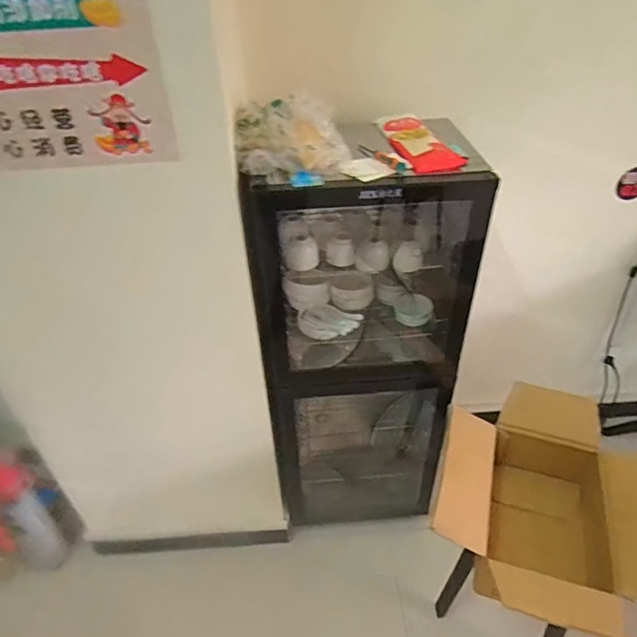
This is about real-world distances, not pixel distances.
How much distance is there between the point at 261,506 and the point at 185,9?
4.886ft

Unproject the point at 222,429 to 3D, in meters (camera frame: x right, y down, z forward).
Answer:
(-0.330, 0.381, 1.703)

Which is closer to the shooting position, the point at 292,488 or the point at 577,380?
the point at 292,488

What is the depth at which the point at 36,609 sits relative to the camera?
1530mm

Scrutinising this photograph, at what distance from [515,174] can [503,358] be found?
62.6 cm

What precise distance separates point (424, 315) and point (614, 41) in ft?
2.95

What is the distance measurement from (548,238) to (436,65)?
639 mm

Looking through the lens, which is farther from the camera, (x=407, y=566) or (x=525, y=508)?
(x=407, y=566)

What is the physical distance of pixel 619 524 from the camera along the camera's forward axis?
97.5 cm

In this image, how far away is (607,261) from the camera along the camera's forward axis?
1.51 metres

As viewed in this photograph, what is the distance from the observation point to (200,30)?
0.73 meters

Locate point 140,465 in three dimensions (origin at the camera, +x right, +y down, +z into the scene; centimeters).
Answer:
(-58.5, 48.4, 162.6)

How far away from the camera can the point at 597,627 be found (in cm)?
83.3

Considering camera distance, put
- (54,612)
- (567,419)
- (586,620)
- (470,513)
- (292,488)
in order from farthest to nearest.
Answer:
(54,612) → (292,488) → (567,419) → (470,513) → (586,620)

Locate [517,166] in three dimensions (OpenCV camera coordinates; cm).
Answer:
(62.1, -47.3, 154.4)

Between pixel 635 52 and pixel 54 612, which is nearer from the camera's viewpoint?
pixel 635 52

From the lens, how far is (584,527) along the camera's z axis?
1.13 m

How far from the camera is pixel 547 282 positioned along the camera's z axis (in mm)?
1628

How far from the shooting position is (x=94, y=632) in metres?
1.57

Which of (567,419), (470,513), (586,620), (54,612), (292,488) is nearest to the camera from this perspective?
(586,620)

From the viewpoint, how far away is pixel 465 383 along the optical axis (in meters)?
1.82

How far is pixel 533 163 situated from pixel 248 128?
39.18 inches

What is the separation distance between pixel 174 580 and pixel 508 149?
176.3 centimetres
